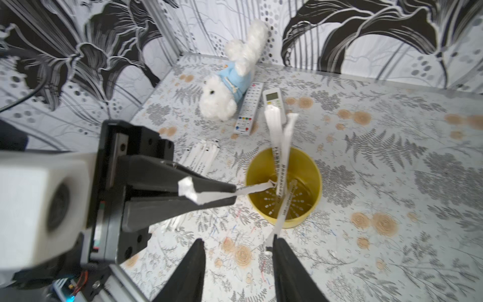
<question>A laser rangefinder at the camera fires one pulse that strikes both the soft toy @ [225, 87] and the yellow cup @ [302, 162]. Does the reflection off the soft toy @ [225, 87] come back earlier?</question>
<answer>no</answer>
<question>A stop to keep the yellow cup @ [302, 162] from being dragged toward the gripper should go on which side of the yellow cup @ [302, 162], left or right, in the camera's view?</question>
<answer>left</answer>
<question>To push the soft toy @ [225, 87] toward the yellow cup @ [302, 162], which side of the soft toy @ [225, 87] does my hand go on, right or left, from the camera's view?</question>
<answer>left</answer>
<question>Which side of the soft toy @ [225, 87] is its far side from the gripper, left or right, as the camera sees it?</question>
<answer>left</answer>
<question>Turn the image upside down: which of the soft toy @ [225, 87] or the yellow cup @ [302, 162] would now appear higher?</question>
<answer>the yellow cup</answer>
